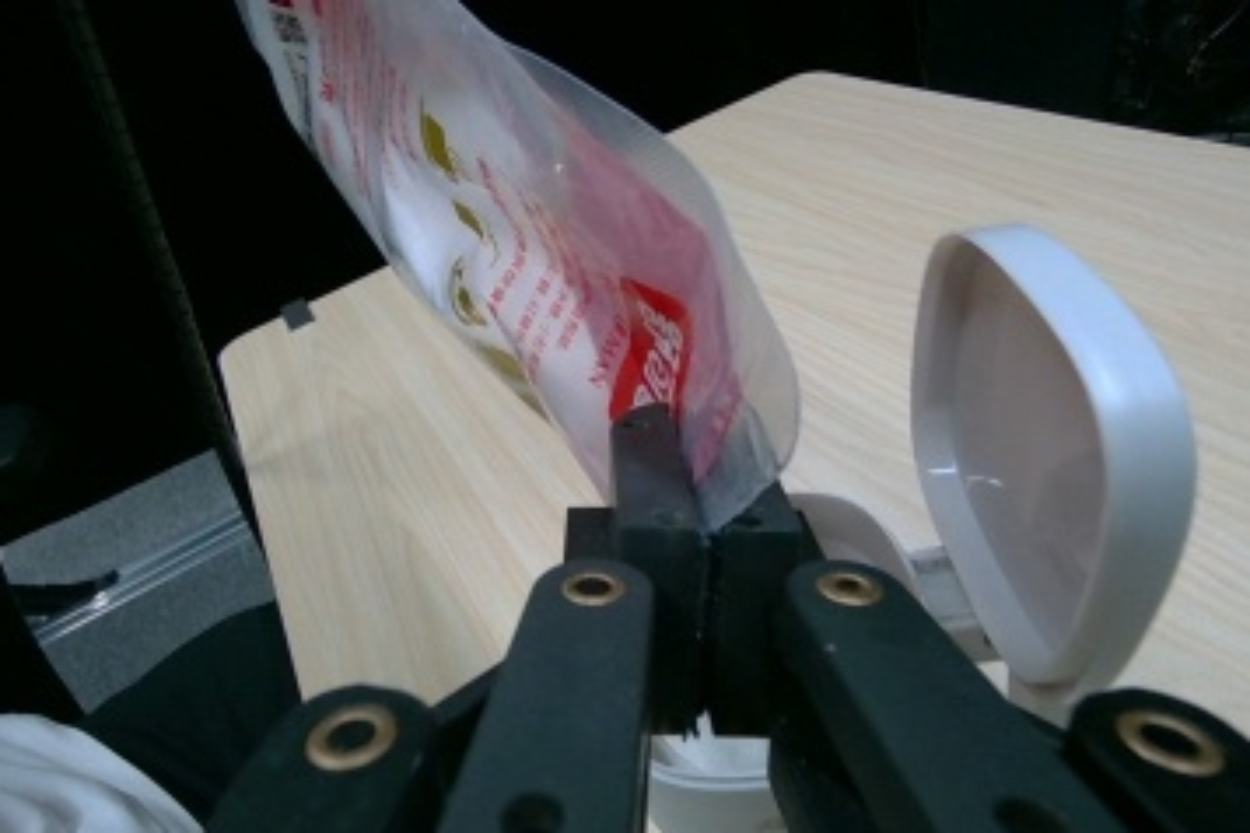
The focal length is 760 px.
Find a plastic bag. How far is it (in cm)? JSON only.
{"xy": [540, 215], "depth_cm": 13.5}
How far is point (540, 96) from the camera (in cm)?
10.3
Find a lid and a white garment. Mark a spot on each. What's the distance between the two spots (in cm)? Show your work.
Lid: pixel (1087, 386), depth ≈ 10.7 cm
White garment: pixel (12, 778), depth ≈ 35.1 cm
Gap across the image ≈ 38.5 cm
Depth gap = 35.1 − 10.7 = 24.4 cm
Total distance = √(gap across the image² + depth gap²) = √(38.5² + 24.4²) = 45.6 cm
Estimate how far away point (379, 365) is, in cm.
50.6
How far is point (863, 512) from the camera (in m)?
0.186
